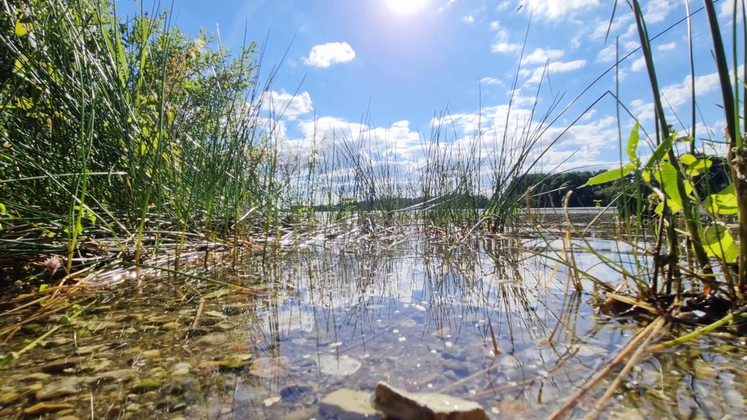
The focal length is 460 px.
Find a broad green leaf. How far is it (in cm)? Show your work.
Position in the image: (610, 175)
Endpoints: (581, 185), (635, 166)
Size in the image = sqrt((635 - 581)^2 + (185 - 166)^2) = 57 px
Actual size ≈ 6.2 cm
Depth = focal length * actual size / size in the image = 460 * 6.2 / 57 = 50.0 cm
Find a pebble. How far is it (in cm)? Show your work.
Position in the image: (60, 388)
Endpoints: (36, 396), (87, 379)
Size in the image = sqrt((87 - 36)^2 + (396 - 379)^2) = 54 px
Actual size ≈ 4.4 cm
Depth = focal length * actual size / size in the image = 460 * 4.4 / 54 = 37.5 cm
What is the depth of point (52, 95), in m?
0.734
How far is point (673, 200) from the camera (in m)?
0.481
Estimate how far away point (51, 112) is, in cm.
74.4
